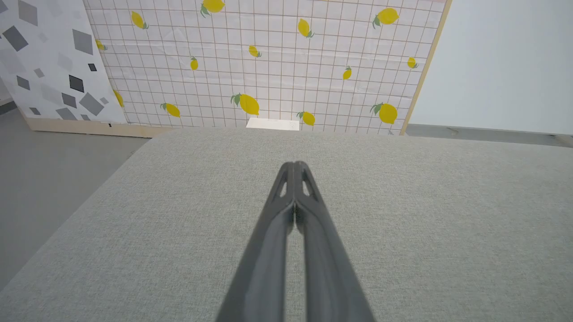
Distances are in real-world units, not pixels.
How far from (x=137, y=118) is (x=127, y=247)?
981 millimetres

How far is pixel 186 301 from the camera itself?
188 mm

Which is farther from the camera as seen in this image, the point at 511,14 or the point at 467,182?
the point at 511,14

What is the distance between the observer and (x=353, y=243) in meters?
0.231

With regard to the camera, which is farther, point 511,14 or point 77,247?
point 511,14

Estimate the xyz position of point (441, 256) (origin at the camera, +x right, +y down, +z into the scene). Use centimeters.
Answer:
(16.2, 10.8, 22.1)

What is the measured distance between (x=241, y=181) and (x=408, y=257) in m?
0.221

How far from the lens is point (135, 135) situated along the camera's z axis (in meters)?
1.076

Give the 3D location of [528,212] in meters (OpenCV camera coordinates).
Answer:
(0.320, 0.079, 0.271)

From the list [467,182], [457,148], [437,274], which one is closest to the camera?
[437,274]

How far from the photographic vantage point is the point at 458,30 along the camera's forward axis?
2.958 feet

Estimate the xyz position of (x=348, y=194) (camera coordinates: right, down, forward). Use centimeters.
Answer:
(8.3, 5.6, 29.2)

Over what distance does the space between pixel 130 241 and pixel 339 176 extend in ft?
0.889

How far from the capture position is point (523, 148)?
426mm

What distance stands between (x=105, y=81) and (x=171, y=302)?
1.073 m

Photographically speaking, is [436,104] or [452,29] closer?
[452,29]

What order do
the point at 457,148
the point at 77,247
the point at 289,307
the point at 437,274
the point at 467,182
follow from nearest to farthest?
the point at 289,307, the point at 437,274, the point at 77,247, the point at 467,182, the point at 457,148

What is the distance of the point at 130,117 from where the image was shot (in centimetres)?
101.3

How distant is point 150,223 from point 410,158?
0.398 metres

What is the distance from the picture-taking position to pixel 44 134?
3.577 feet

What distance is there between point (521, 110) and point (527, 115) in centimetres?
5.8

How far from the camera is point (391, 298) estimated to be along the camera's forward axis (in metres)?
0.189

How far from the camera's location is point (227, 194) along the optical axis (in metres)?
0.294
